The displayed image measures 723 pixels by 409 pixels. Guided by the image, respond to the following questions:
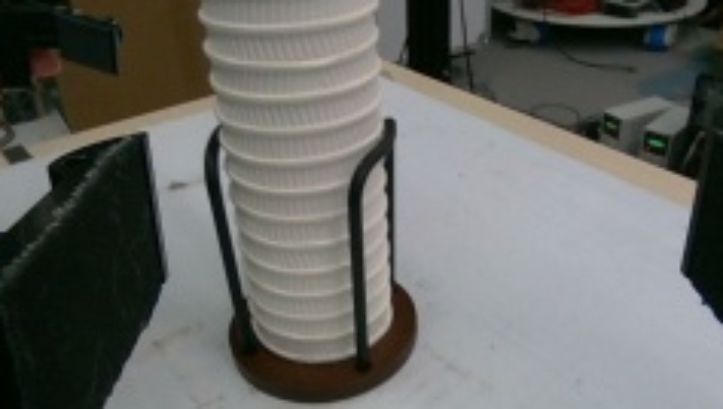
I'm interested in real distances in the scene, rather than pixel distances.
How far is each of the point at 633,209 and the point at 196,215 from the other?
327 millimetres

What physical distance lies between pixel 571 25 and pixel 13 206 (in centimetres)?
294.3

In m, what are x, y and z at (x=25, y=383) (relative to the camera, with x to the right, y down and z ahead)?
(-0.034, 0.018, 0.068)

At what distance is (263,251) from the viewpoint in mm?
321

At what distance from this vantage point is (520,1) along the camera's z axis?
3062mm

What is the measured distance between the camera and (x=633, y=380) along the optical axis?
34.0 cm

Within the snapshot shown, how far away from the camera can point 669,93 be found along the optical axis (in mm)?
2415

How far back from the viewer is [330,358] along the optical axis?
34.5 centimetres

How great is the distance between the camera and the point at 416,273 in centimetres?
43.2

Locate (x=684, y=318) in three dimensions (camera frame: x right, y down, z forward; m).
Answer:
(0.187, 0.066, 0.379)

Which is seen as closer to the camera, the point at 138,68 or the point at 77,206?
the point at 77,206

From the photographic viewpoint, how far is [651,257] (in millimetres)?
432

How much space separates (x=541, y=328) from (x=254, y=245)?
0.172 m

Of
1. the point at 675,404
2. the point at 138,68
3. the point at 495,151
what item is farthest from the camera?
the point at 138,68

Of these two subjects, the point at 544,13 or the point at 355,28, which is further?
the point at 544,13

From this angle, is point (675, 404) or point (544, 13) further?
point (544, 13)

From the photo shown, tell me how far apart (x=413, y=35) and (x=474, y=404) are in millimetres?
1321

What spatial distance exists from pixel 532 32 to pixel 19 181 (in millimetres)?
2792

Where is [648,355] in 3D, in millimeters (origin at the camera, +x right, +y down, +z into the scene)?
(155, 82, 355)

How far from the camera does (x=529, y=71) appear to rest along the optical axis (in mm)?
2691

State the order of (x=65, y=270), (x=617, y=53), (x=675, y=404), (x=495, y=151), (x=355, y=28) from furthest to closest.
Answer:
(x=617, y=53)
(x=495, y=151)
(x=675, y=404)
(x=355, y=28)
(x=65, y=270)

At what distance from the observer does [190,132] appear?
25.75 inches

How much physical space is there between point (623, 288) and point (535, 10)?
2.820m
